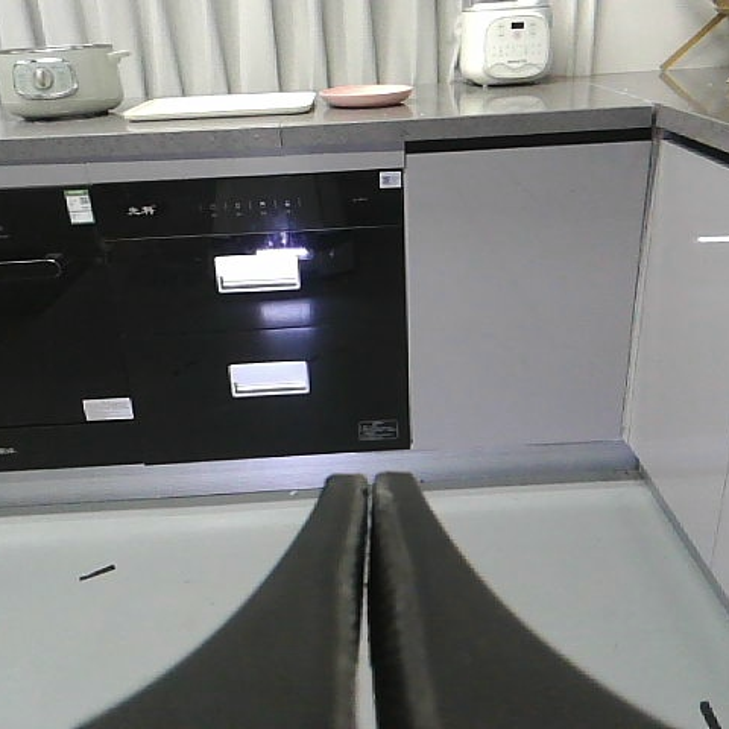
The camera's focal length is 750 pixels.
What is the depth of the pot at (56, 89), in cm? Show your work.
Actual size ≈ 13.3 cm
Endpoints: (54, 46), (58, 115)
Size in pixels = √((58 - 54)² + (115 - 46)²) = 69 px
Depth = focal length × actual size / size in pixels = 750 × 13.3 / 69 = 144.6 cm
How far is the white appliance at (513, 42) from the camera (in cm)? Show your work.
Actual size ≈ 20.8 cm
Endpoints: (460, 42), (550, 42)
Size in pixels = 550 - 460 = 90 px
Depth = focal length × actual size / size in pixels = 750 × 20.8 / 90 = 173.3 cm
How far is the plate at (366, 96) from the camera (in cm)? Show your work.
Actual size ≈ 17.7 cm
Endpoints: (321, 96), (407, 96)
Size in pixels = 407 - 321 = 86 px
Depth = focal length × actual size / size in pixels = 750 × 17.7 / 86 = 154.4 cm
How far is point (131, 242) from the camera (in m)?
1.467
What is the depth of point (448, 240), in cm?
147.7
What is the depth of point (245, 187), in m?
1.429
